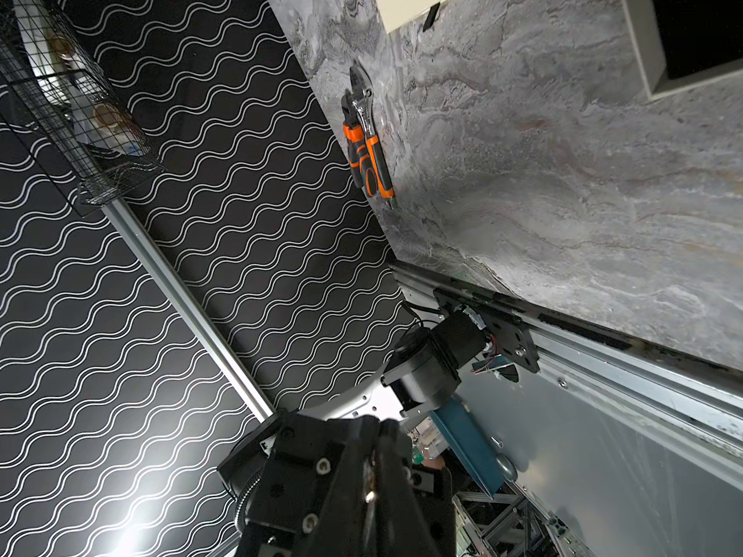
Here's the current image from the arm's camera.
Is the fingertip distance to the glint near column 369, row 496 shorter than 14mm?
Nope.
